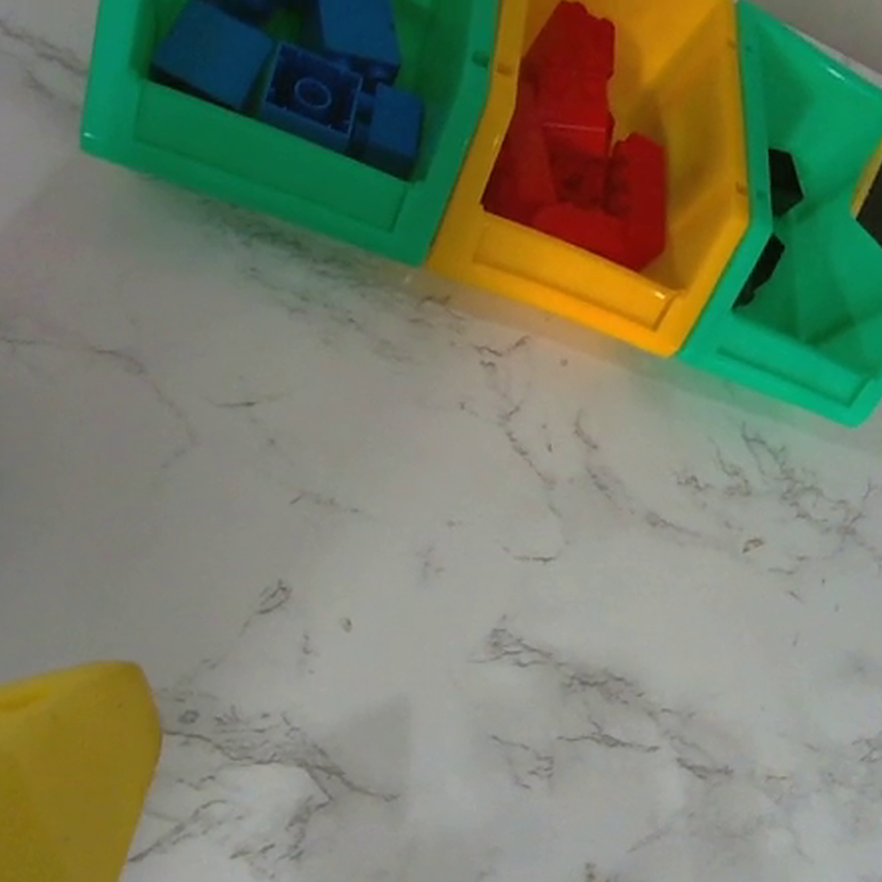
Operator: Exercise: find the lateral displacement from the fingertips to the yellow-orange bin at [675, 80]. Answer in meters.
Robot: right by 0.062
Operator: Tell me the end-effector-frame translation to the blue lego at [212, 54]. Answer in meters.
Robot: left by 0.123, up by 0.064 and forward by 0.243
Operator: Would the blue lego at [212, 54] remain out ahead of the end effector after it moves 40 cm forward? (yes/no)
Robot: no
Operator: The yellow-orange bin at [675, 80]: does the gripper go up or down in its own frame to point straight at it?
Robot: up
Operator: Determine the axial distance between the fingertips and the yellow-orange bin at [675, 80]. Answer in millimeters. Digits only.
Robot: 375
